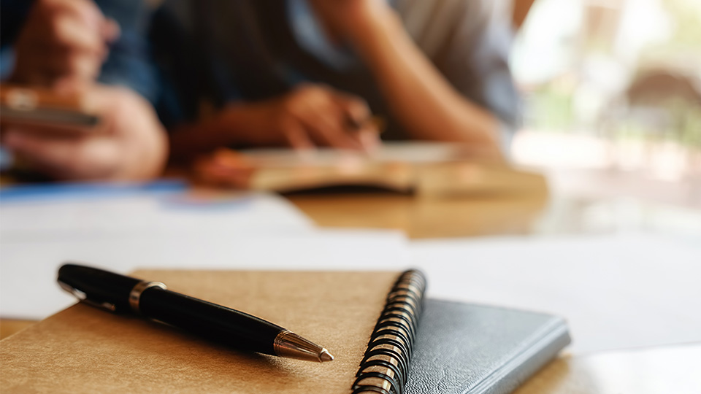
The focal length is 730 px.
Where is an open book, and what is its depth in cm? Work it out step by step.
Location: (370, 171)
Edges: (198, 165), (542, 177)
Apparent span = √((542 - 198)² + (177 - 165)²) = 344 px
True span ≈ 34.9 cm
Distance = focal length × true span / apparent span = 730 × 34.9 / 344 = 74.1 cm
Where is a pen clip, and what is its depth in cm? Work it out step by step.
Location: (85, 298)
Edges: (58, 284), (115, 311)
Apparent span = √((115 - 58)² + (311 - 284)²) = 63 px
True span ≈ 3.0 cm
Distance = focal length × true span / apparent span = 730 × 3.0 / 63 = 34.8 cm
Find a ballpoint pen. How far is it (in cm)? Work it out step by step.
Location: (185, 312)
Edges: (58, 273), (332, 358)
Apparent span = √((332 - 58)² + (358 - 273)²) = 287 px
True span ≈ 12.1 cm
Distance = focal length × true span / apparent span = 730 × 12.1 / 287 = 30.8 cm
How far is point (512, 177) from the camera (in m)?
0.745
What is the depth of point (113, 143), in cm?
75.4
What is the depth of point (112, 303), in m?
0.327
